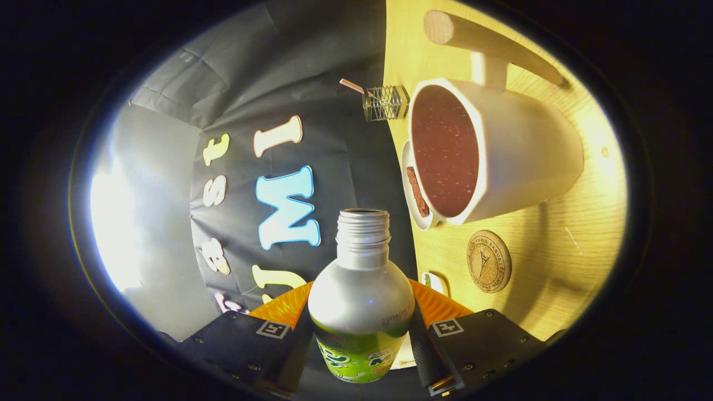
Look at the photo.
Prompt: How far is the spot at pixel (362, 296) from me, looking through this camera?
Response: 82 millimetres.

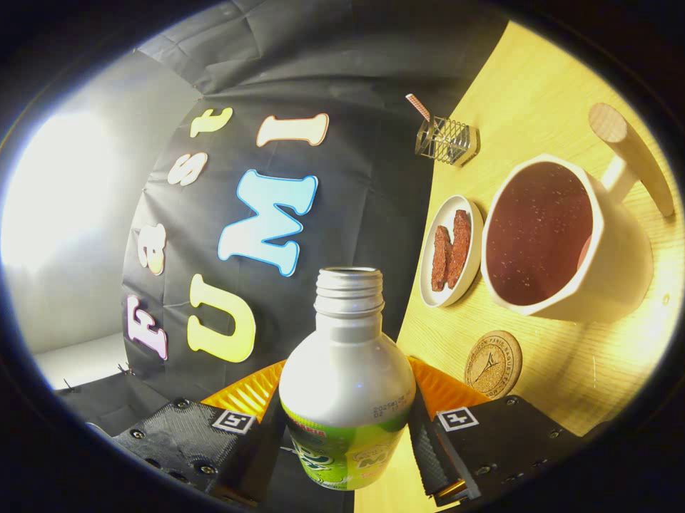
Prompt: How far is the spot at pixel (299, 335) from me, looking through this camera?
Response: 653 millimetres.

